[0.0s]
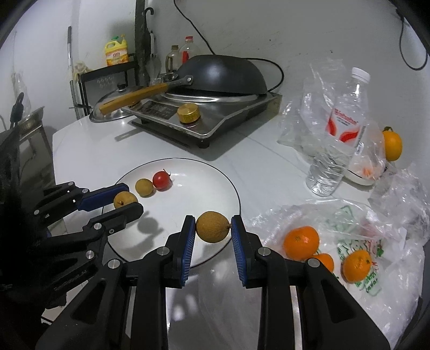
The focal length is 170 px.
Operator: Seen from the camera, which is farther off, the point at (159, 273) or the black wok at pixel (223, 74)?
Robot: the black wok at pixel (223, 74)
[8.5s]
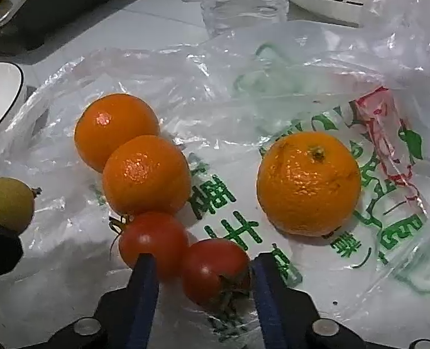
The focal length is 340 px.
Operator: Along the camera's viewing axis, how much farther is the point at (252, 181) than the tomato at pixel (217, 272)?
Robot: 2.3 inches
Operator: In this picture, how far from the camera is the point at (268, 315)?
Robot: 3.5 inches
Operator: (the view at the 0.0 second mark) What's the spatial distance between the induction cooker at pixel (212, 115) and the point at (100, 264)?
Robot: 11.0 inches
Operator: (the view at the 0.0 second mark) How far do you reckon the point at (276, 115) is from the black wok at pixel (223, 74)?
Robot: 11.0 inches
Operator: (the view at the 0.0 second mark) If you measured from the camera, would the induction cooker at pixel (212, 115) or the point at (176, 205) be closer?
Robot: the point at (176, 205)
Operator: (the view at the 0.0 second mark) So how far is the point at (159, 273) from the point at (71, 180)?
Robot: 13.0 inches
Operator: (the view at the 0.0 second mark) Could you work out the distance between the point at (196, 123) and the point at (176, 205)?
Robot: 5.8 inches
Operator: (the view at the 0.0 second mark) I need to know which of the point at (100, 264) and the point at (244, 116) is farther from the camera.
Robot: the point at (244, 116)
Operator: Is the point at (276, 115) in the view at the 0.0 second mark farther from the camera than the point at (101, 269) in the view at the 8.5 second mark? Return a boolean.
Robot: true
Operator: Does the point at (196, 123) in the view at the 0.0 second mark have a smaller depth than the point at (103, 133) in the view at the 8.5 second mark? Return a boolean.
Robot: false
